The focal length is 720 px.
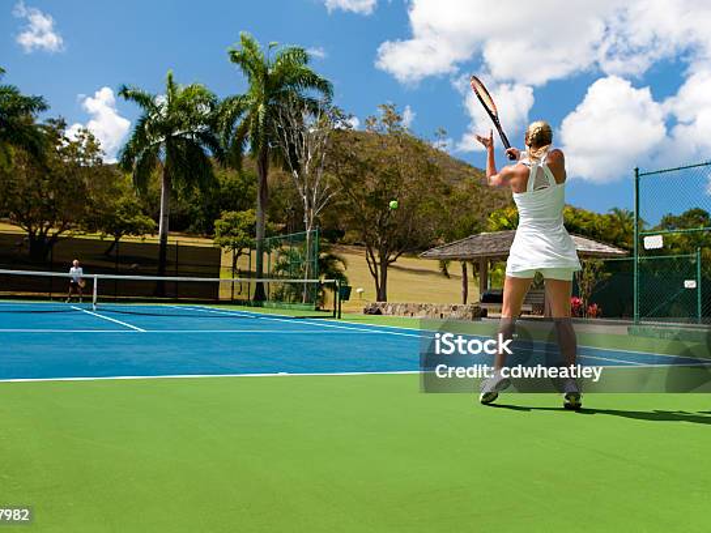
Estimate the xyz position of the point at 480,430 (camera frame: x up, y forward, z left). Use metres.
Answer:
(-0.91, 3.96, -0.69)

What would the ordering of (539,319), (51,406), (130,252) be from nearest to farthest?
(51,406), (539,319), (130,252)

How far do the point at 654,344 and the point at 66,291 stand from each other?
22.6 m

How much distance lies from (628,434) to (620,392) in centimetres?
185

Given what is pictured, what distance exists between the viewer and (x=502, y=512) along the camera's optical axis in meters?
2.57

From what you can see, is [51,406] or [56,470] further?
[51,406]

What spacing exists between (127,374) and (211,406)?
1.82 meters

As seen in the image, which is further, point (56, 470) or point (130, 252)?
point (130, 252)

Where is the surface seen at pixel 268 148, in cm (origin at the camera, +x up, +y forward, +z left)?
(523, 3158, 385)

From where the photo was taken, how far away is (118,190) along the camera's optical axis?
4244 centimetres

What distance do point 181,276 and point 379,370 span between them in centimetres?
2497

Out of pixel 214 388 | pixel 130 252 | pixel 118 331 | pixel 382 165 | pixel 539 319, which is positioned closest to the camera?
pixel 214 388

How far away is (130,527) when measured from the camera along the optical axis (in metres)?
2.32

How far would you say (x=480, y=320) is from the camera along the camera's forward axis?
2167cm

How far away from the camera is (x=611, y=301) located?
26.2 metres

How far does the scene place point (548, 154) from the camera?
4670 millimetres

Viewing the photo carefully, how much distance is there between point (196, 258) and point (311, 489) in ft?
96.6

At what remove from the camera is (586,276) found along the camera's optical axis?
26141 millimetres

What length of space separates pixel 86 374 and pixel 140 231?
46.0 metres

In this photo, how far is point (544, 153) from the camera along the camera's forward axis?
15.4ft

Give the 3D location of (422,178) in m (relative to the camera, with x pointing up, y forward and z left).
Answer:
(4.50, 36.48, -3.43)

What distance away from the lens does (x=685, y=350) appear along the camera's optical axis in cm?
1017

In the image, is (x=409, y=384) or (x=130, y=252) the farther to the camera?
(x=130, y=252)
